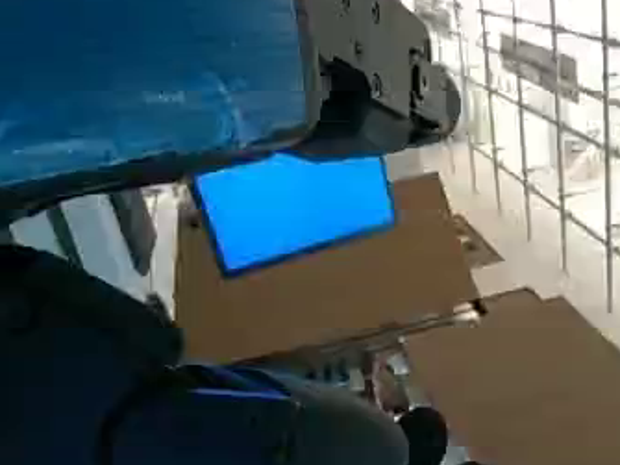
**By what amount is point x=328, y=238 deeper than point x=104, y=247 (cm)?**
23 centimeters more distance.

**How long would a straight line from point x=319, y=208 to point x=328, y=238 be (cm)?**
I get 6 centimeters.

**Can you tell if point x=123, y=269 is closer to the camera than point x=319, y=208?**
yes

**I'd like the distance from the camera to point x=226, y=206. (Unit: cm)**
Somewhere near 128 centimeters.

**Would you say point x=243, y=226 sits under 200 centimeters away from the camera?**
yes

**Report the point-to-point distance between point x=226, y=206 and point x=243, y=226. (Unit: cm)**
I'd say 5 centimeters.

